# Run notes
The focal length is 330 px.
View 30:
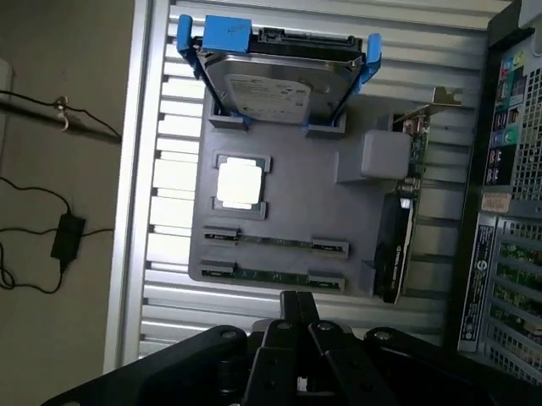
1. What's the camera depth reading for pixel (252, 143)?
0.341 meters
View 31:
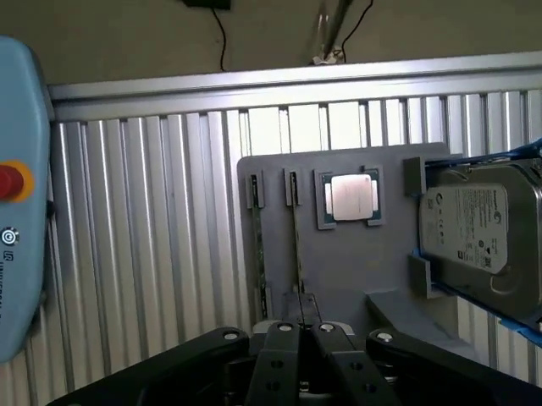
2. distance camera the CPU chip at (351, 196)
0.311 meters
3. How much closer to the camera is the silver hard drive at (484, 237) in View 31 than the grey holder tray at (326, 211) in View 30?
0.117 meters
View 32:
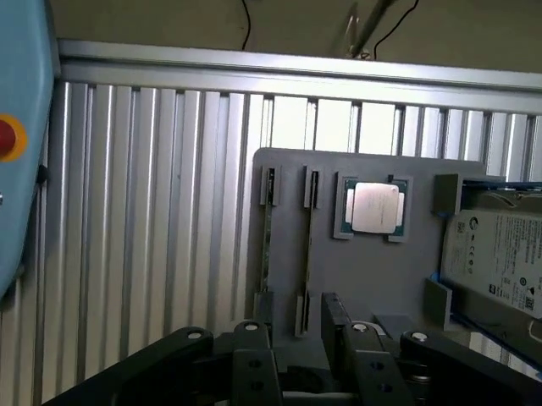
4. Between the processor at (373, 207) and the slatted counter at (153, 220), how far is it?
0.195 meters
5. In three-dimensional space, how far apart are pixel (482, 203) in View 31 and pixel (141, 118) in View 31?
0.305 meters
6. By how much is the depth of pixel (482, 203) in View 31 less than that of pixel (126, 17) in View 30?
1.005 meters
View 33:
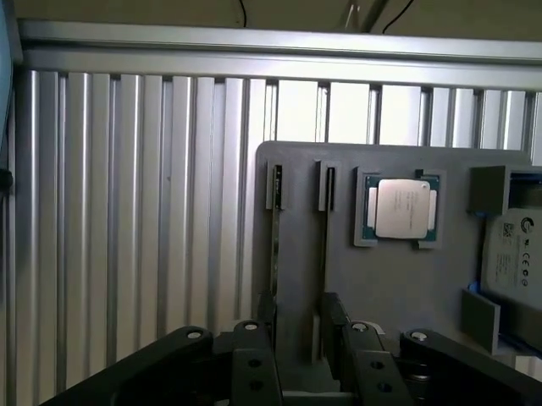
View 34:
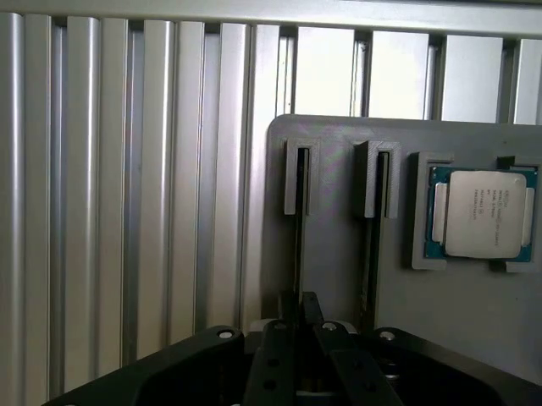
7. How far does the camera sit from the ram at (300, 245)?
0.167 meters
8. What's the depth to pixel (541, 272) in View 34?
0.173 meters
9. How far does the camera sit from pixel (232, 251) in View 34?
0.180 meters
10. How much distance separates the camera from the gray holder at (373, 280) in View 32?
0.298 meters
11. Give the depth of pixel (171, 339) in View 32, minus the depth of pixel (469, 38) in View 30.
-0.243 meters
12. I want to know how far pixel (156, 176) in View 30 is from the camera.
0.354 meters
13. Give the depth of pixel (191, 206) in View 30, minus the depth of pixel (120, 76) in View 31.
-0.834 meters
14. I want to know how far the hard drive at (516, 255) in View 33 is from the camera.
0.212 meters
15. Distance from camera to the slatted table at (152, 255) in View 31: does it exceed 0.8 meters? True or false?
false
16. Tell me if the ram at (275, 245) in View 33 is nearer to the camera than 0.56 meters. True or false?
true
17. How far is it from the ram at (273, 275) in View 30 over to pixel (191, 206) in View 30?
0.112 meters
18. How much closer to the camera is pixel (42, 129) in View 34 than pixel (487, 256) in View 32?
0.057 meters
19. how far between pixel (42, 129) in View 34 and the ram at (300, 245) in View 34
0.150 meters
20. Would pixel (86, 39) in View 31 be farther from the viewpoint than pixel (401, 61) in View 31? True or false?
true
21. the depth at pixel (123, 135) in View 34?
0.177 meters
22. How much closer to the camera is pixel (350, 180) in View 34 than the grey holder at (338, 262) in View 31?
0.157 meters
